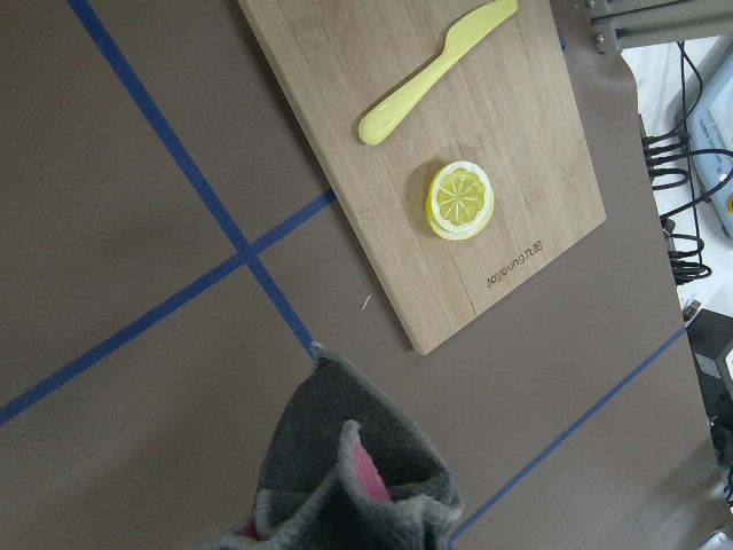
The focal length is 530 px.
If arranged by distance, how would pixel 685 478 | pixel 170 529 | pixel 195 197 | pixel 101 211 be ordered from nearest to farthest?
pixel 101 211 → pixel 195 197 → pixel 170 529 → pixel 685 478

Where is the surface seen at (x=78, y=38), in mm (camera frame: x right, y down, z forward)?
(-174, -145, 320)

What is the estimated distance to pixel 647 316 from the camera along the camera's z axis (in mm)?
626

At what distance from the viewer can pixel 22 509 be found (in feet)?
1.221

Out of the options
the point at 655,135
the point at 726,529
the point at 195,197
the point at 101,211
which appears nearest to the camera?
the point at 101,211

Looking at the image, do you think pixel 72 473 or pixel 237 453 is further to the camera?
pixel 237 453

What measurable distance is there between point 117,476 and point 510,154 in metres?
0.408

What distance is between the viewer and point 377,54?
38.8 cm

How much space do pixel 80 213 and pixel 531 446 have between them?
1.639 ft

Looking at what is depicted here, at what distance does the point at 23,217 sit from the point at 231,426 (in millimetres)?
213

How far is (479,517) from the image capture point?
58.3 cm

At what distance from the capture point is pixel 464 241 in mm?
465

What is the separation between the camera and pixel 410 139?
1.370 feet

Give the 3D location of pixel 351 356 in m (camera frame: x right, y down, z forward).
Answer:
(-0.014, 0.068, 0.461)

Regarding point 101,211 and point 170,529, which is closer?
point 101,211

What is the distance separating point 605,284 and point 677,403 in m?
0.246

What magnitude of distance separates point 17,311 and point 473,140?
0.356 m

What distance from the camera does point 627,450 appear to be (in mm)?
675

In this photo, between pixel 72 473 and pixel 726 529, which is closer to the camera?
pixel 72 473

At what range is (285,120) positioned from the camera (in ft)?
1.272

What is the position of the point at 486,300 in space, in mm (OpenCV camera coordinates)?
(110, 21, 493)

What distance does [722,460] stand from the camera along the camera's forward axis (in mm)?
903

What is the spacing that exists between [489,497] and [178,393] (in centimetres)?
36.5
